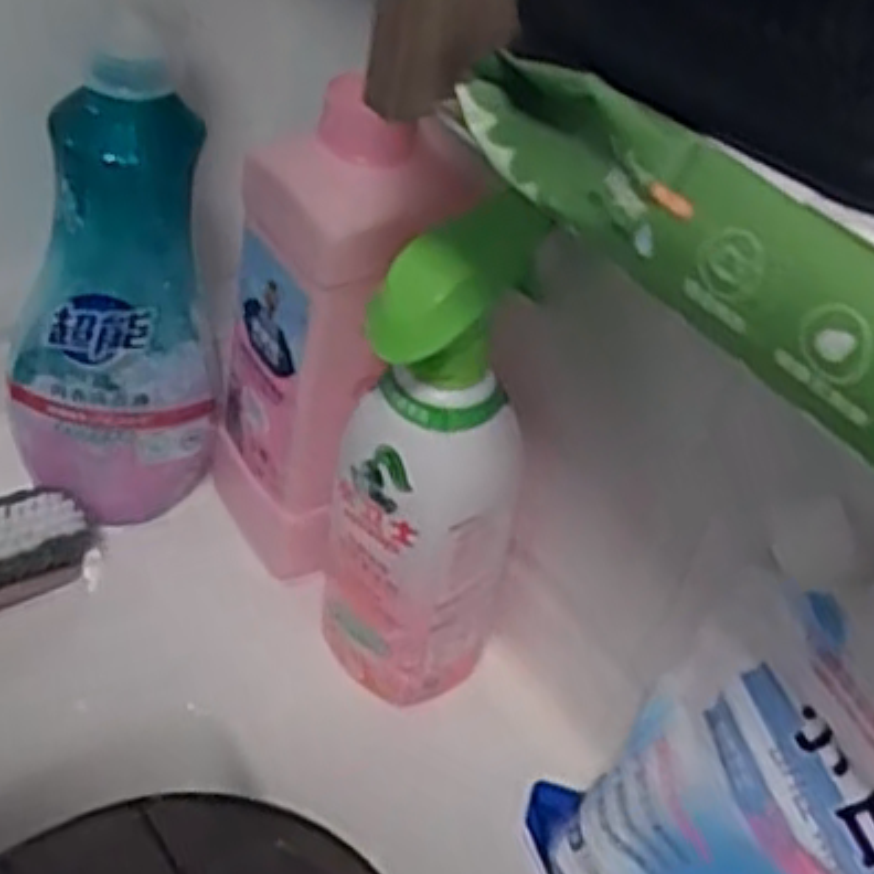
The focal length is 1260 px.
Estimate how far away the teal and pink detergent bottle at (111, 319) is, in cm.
58.0
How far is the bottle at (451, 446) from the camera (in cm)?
51.0
